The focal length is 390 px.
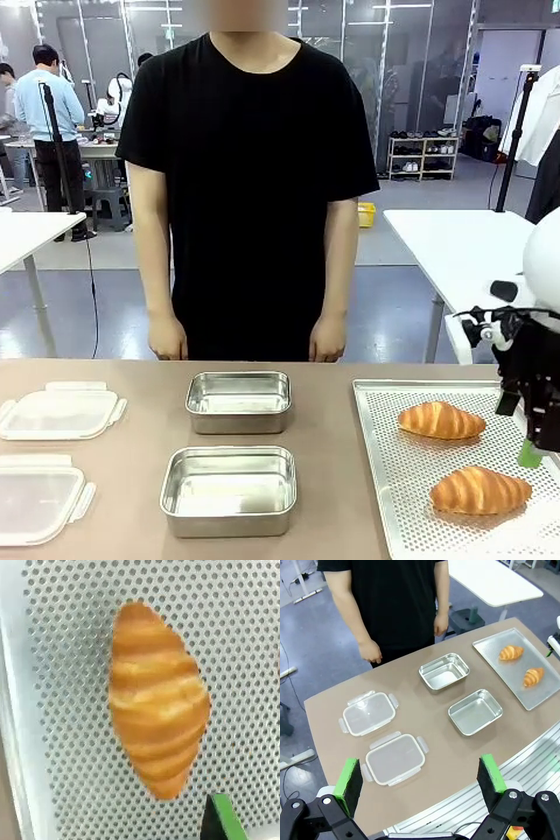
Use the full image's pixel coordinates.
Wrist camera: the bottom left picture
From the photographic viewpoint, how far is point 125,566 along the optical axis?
0.866 feet

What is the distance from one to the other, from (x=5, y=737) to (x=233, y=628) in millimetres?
191

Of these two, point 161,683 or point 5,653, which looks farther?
point 5,653

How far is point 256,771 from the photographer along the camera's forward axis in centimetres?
32.1

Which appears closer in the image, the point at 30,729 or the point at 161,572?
the point at 161,572

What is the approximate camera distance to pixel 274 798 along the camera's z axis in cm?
33.1

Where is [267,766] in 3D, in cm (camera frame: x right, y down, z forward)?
(11.2, 5.7, 32.1)

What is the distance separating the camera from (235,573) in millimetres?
276

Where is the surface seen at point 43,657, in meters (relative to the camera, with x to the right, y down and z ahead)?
(-0.071, -0.032, 0.277)

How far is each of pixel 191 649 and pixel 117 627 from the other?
0.063 metres

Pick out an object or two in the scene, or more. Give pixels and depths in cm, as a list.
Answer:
- perforated tray (10, 748): 28.2 cm

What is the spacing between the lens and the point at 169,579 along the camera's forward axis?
274mm

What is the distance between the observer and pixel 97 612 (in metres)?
0.271

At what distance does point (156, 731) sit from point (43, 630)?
110mm

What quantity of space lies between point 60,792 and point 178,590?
185 mm

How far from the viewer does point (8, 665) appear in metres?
0.274

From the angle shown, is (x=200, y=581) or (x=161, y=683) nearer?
(x=161, y=683)

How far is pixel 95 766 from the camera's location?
0.992ft
